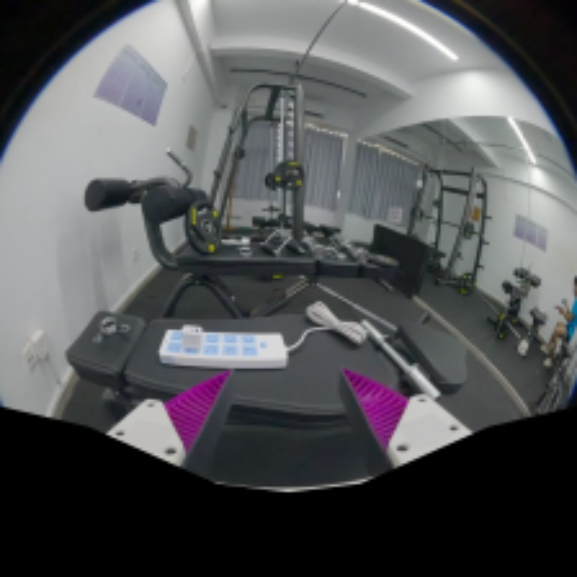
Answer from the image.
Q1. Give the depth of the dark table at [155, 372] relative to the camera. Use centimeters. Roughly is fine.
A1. 40 centimeters

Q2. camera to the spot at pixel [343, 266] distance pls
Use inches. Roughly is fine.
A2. 43 inches

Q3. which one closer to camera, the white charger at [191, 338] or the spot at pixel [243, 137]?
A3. the white charger at [191, 338]

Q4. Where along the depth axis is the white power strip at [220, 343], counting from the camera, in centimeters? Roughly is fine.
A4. 50 centimeters

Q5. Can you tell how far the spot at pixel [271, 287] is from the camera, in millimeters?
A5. 2237 millimeters

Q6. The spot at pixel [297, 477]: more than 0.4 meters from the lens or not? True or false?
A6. true

